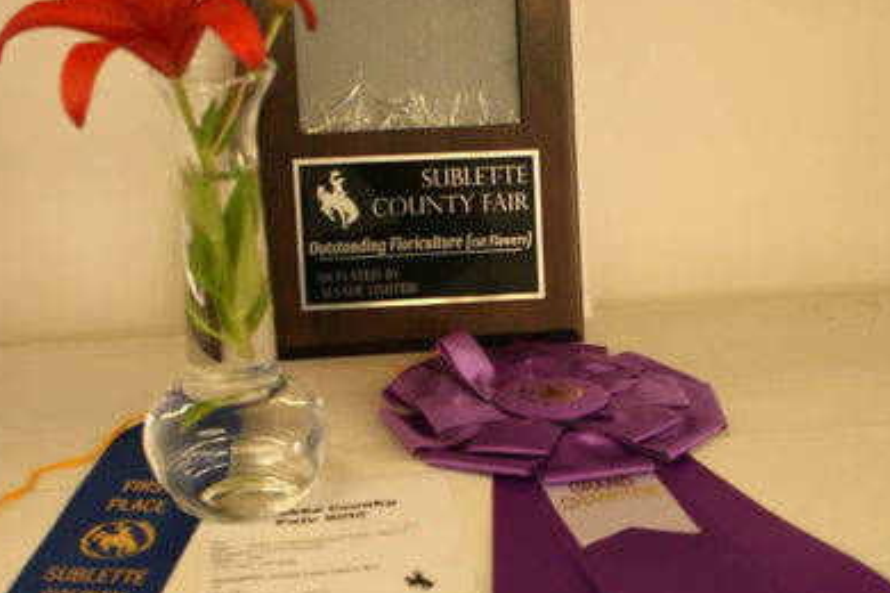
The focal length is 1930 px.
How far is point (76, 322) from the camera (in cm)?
109.5
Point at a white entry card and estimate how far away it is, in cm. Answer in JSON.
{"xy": [338, 573], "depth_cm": 80.4}
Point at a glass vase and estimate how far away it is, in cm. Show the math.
Location: (227, 325)
Edge pixels: (213, 78), (240, 516)
Apparent span = √((240 - 213)² + (516 - 78)²) = 439 px
Real span ≈ 19.2 cm
Depth = focal length × real span / apparent span = 1930 × 19.2 / 439 = 84.4 cm
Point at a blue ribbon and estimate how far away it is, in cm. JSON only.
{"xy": [87, 575], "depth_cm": 81.1}
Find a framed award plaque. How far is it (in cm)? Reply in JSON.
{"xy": [425, 140], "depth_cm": 99.8}
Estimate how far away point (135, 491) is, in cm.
87.6
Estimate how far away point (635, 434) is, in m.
0.887
